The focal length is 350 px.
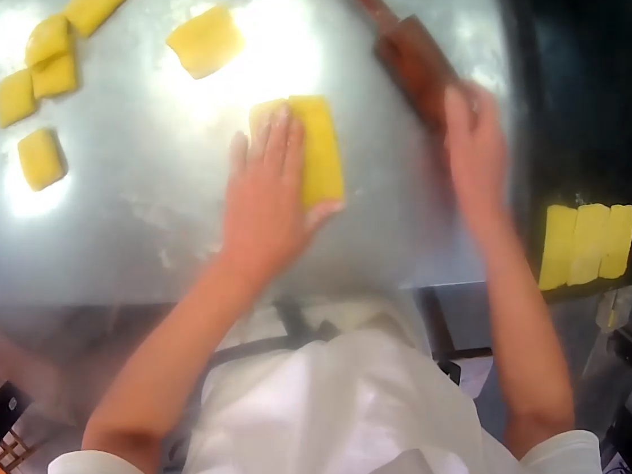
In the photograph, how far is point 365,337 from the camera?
315mm

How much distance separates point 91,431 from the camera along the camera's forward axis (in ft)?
0.85

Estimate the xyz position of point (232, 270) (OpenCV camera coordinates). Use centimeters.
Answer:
(-8.3, 3.3, 34.2)

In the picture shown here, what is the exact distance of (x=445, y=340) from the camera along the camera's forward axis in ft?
2.65

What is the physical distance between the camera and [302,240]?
371 millimetres

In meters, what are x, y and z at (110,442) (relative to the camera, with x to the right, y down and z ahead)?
(-0.203, 0.209, 0.263)

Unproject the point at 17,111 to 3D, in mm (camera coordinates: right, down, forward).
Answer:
(-380, -178, 310)

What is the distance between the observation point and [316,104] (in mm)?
369

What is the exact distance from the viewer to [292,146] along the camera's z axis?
1.193ft

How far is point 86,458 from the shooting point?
0.20 m

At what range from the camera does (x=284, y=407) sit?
0.25 metres

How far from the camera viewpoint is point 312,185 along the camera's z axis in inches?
14.66

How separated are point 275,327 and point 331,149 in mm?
212
